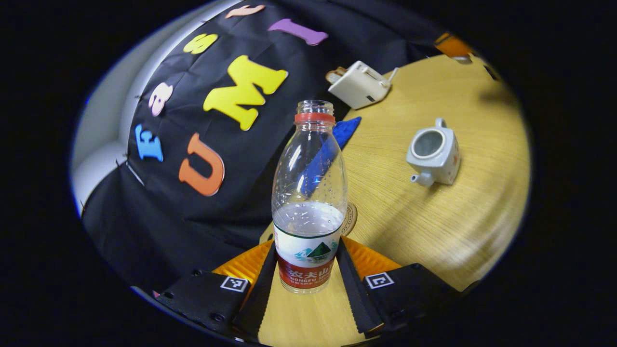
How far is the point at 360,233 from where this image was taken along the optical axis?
22.2 centimetres

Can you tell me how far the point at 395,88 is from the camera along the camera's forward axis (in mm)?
354

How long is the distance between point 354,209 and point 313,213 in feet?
0.637

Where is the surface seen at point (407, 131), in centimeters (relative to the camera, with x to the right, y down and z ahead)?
(19.9, -10.4, 25.0)

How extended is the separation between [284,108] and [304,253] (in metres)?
0.590

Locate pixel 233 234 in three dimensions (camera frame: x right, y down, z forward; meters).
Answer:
(-0.415, 0.360, 0.727)

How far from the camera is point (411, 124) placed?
0.804 feet

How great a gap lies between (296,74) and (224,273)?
0.703 m

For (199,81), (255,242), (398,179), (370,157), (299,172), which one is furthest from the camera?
(255,242)

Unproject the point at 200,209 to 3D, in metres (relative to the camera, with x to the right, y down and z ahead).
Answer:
(-0.568, 0.196, 0.652)

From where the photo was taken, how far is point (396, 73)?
15.63 inches

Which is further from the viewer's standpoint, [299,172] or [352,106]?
[352,106]

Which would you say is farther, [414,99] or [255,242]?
[255,242]

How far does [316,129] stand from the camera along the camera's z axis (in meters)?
0.100

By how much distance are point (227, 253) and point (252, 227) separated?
228 mm

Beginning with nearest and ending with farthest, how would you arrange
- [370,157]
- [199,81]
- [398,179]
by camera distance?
[398,179] < [370,157] < [199,81]

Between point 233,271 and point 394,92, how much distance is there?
0.557 meters

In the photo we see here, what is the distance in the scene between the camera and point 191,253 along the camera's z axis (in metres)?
0.525

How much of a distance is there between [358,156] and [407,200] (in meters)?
0.219

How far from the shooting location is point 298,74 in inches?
19.94

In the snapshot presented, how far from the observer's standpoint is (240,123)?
553 millimetres

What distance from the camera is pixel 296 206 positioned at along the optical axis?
9.6 cm

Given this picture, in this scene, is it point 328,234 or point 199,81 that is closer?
point 328,234
